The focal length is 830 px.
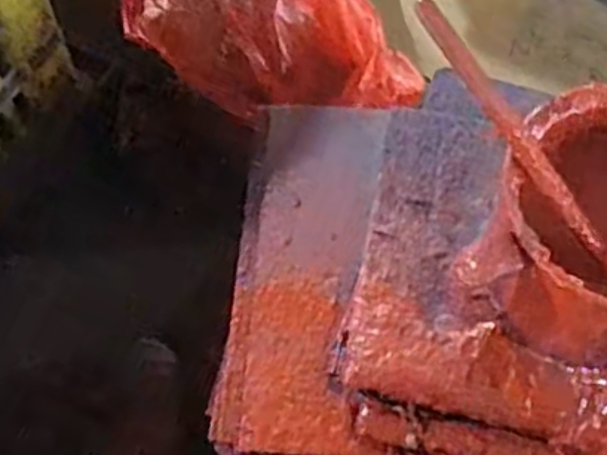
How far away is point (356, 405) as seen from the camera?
0.481m

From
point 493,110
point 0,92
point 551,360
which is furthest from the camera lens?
point 0,92

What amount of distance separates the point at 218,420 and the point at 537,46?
0.690 meters

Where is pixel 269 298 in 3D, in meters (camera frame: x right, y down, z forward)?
(-0.020, 0.044, 0.534)

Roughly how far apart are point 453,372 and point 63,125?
0.522 meters

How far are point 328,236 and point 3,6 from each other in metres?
0.337

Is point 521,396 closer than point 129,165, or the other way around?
point 521,396

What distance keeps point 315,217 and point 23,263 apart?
407mm

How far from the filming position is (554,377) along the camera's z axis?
0.455 m

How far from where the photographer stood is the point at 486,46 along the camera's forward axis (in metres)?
1.010

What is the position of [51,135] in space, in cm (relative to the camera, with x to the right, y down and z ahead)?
(-24.1, -9.0, 82.2)

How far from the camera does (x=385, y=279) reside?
49.4 cm

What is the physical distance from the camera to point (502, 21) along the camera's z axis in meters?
1.033

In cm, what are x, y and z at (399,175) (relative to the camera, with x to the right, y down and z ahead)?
(6.3, -3.4, 53.2)

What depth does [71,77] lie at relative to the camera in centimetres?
81.2

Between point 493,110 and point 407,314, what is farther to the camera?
point 407,314

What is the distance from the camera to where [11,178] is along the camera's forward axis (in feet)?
2.629

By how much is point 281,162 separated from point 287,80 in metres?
0.132

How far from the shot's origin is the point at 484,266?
0.400 m

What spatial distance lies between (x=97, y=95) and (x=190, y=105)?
0.371 ft

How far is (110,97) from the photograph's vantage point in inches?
34.29

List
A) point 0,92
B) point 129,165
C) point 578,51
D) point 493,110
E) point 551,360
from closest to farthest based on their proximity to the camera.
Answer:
point 493,110 < point 551,360 < point 0,92 < point 129,165 < point 578,51

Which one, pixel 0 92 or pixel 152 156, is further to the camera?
pixel 152 156
